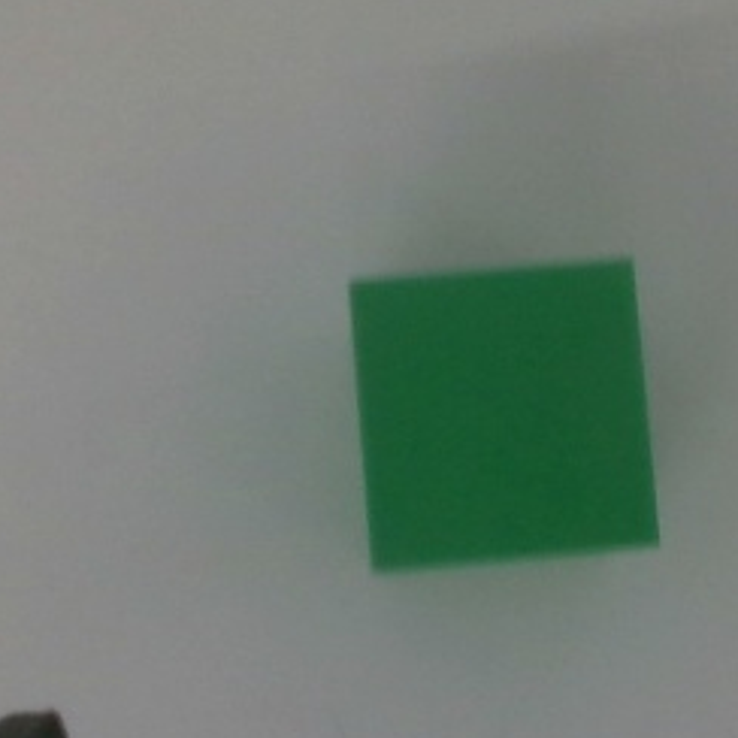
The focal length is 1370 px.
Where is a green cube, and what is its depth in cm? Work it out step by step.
Pixel: (503, 388)
Edges: (490, 274), (516, 557)
Apparent size = √((516 − 490)² + (557 − 274)²) = 284 px
Physical size ≈ 4.6 cm
Depth = focal length × physical size ÷ apparent size = 1370 × 4.6 ÷ 284 = 22.2 cm
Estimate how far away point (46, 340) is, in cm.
27.6
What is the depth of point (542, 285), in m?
0.225
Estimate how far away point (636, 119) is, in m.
0.287
